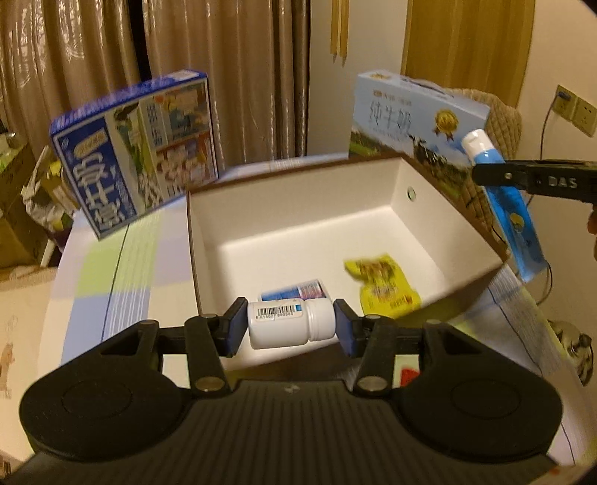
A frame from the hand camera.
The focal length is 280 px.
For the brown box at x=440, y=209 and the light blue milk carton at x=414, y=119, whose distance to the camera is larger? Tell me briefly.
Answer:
The light blue milk carton, I'd say.
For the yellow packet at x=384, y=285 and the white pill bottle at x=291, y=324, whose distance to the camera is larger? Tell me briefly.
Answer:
The yellow packet, I'd say.
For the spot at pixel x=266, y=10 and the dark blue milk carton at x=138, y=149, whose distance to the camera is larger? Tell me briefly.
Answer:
The spot at pixel x=266, y=10, I'd say.
